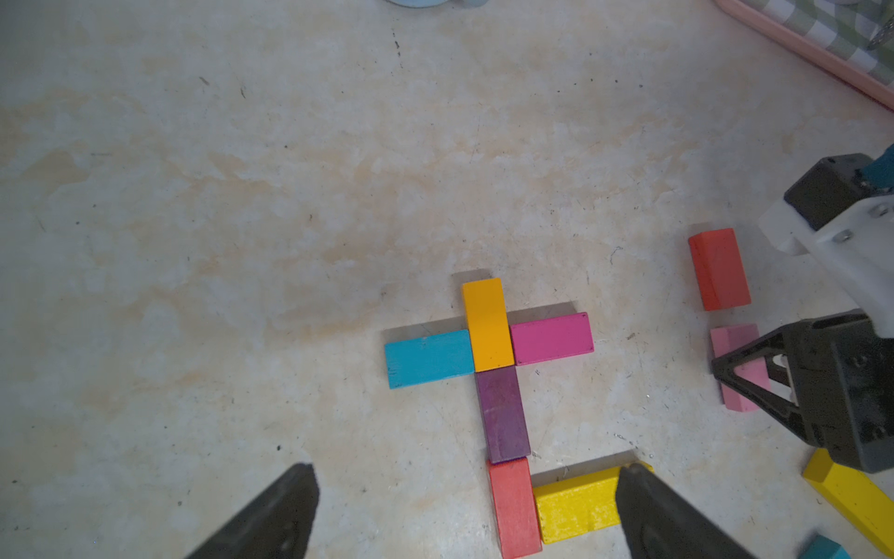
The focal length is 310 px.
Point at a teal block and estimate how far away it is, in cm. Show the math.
Pixel: (428, 358)
Endpoints: (387, 367), (472, 351)
Span in the image = √((472 − 387)² + (367 − 351)²) = 86 px
Actual span ≈ 5.9 cm
Depth = focal length × actual span / span in the image = 310 × 5.9 / 86 = 21.3 cm
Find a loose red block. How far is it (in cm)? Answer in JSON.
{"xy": [720, 269], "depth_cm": 24.5}
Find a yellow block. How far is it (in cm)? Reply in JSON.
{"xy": [572, 506], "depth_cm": 21.4}
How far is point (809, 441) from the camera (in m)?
0.17
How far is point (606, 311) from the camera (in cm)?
24.8
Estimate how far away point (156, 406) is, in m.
0.21
